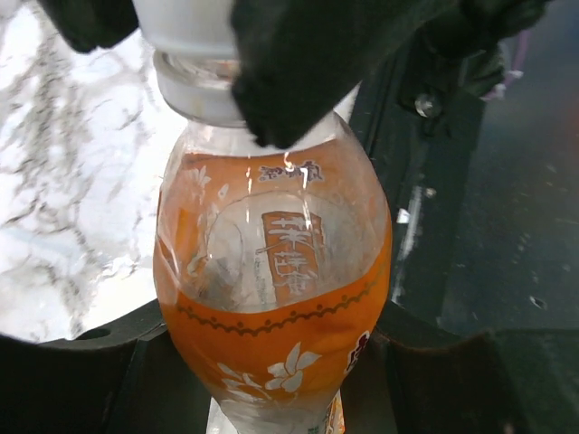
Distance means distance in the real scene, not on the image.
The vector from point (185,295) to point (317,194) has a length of 3.2cm.
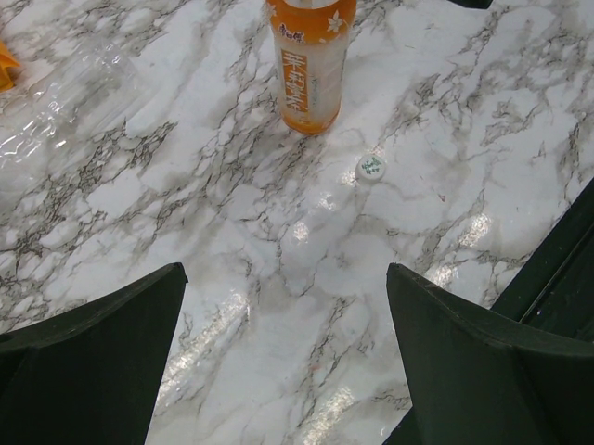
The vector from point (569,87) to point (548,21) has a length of 9.4cm.
